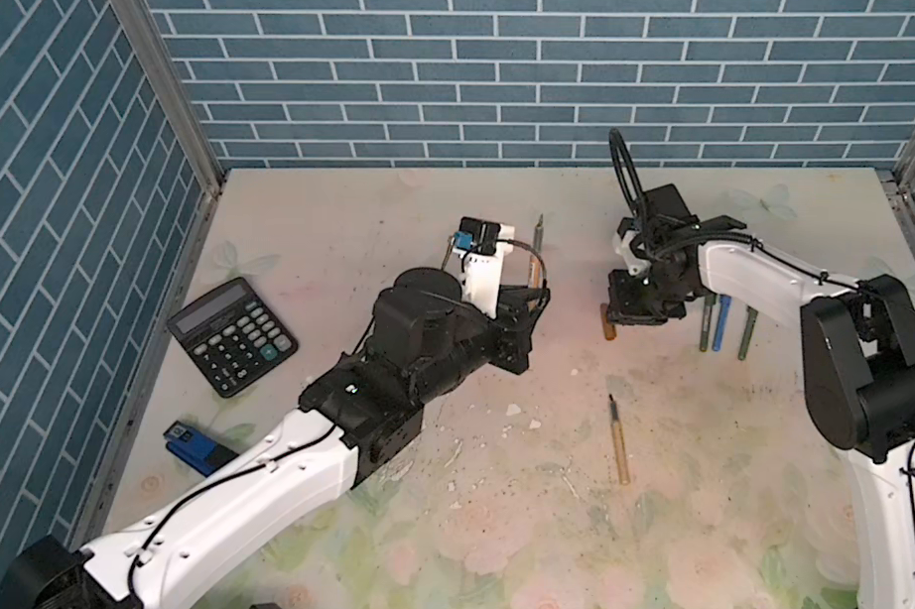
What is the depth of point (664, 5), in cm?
102.0
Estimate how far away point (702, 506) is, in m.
0.886
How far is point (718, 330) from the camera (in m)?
1.040
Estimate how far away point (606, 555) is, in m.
0.847
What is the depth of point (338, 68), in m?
1.107
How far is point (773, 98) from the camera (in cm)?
114.8
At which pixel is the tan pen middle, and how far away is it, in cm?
(615, 421), 94.9 cm
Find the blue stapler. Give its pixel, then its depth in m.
(184, 441), 0.892 m
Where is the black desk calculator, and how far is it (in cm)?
(229, 333), 100.7 cm
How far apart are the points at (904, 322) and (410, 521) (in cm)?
59.2
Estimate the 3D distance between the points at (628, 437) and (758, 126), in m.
0.565
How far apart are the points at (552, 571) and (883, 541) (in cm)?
37.0
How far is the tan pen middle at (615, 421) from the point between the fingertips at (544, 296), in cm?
26.4
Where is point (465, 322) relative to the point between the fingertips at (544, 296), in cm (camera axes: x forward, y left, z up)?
-9.9, 7.4, -1.7
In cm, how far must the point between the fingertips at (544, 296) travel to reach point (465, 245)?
14.5
